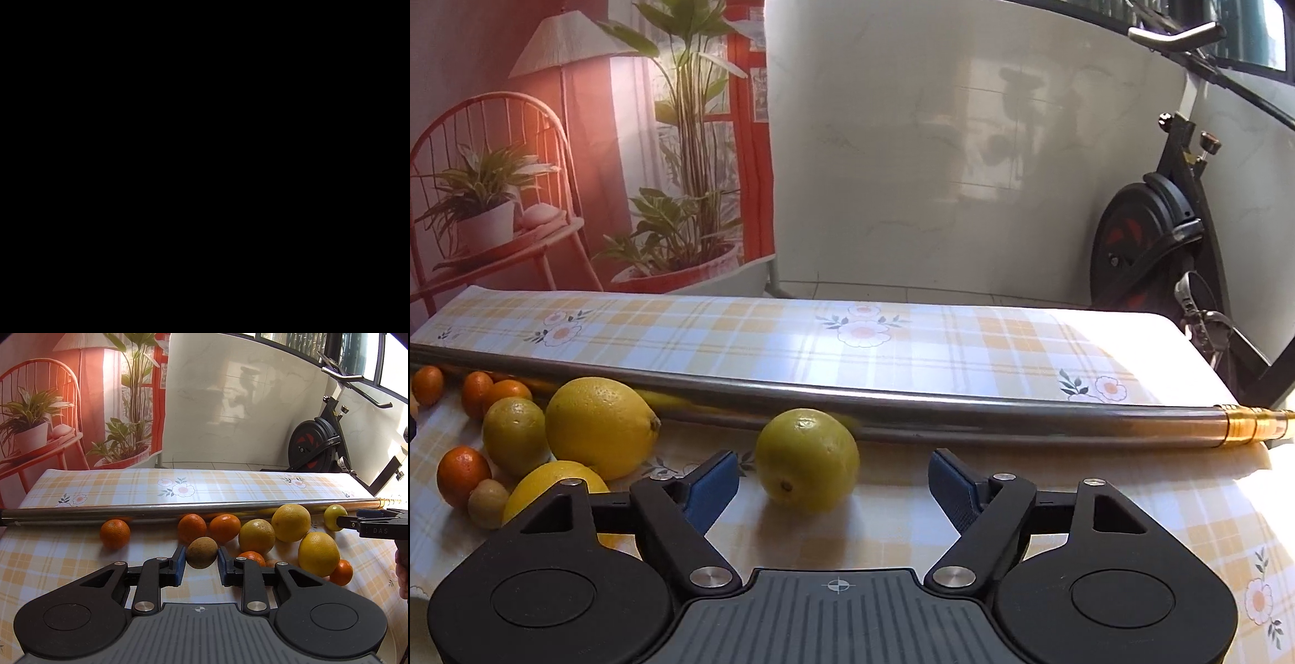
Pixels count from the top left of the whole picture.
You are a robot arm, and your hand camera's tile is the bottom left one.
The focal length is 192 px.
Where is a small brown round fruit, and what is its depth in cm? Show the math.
Location: (201, 552)
Endpoints: (191, 567), (212, 539)
Apparent size = √((212 - 191)² + (567 - 539)²) = 35 px
Physical size ≈ 2.7 cm
Distance from the camera = focal length · physical size / apparent size = 192 · 2.7 / 35 = 14.8 cm
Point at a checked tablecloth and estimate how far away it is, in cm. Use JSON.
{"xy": [64, 562], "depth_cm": 18.4}
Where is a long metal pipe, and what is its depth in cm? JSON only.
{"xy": [153, 511], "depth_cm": 24.1}
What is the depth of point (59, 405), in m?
0.477
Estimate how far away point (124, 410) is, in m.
0.751
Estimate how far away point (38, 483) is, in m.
0.297
